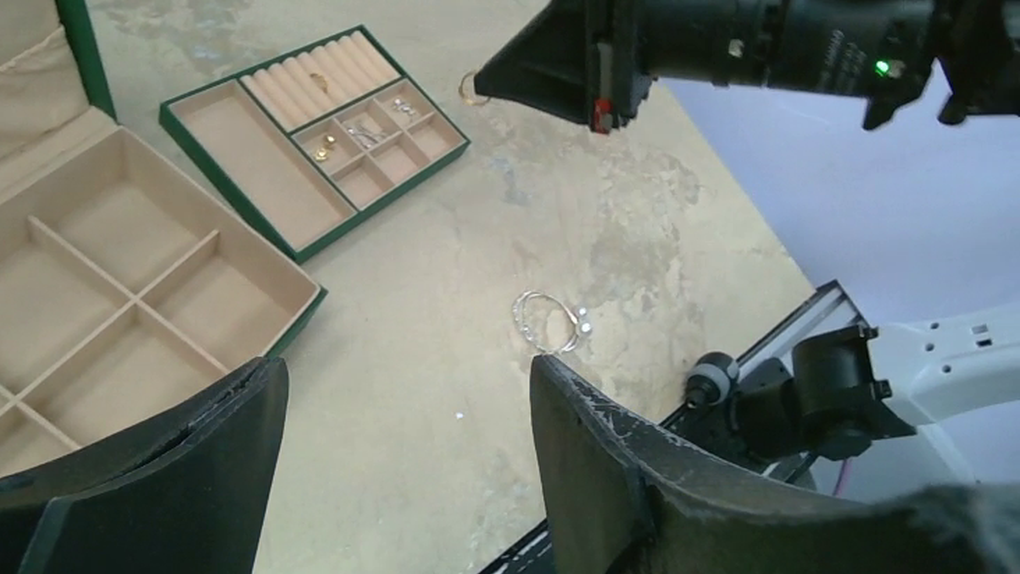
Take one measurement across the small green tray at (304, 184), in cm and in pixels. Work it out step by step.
Physical span ≈ 15.9 cm
Opposite edges: (268, 62), (371, 215)
Span in pixels = √((371 - 268)² + (215 - 62)²) = 184 px
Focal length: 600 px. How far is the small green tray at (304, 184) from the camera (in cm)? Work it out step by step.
Distance = focal length × physical span / span in pixels = 600 × 15.9 / 184 = 51.8 cm
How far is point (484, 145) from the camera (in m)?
0.595
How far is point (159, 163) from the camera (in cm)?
38.0
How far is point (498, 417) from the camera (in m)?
0.465
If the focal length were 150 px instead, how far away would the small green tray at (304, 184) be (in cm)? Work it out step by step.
Distance = focal length × physical span / span in pixels = 150 × 15.9 / 184 = 13.0 cm
